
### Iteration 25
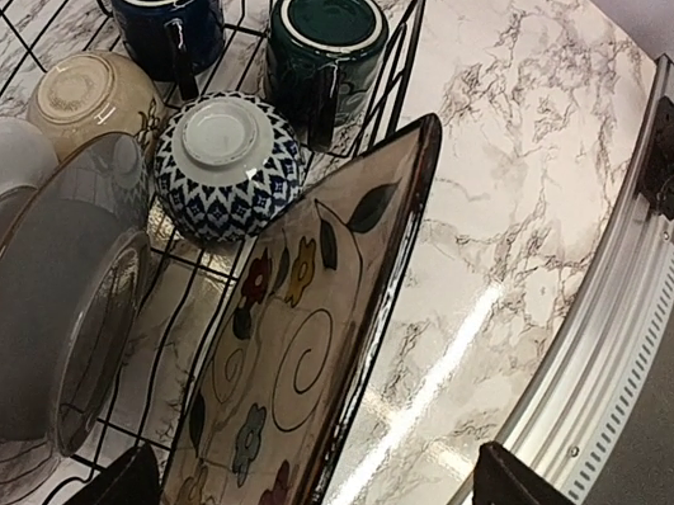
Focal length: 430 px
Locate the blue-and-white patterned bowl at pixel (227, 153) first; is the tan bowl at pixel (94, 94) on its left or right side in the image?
Left.

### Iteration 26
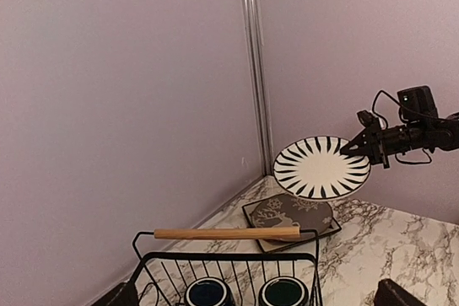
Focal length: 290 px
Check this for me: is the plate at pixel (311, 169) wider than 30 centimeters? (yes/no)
No.
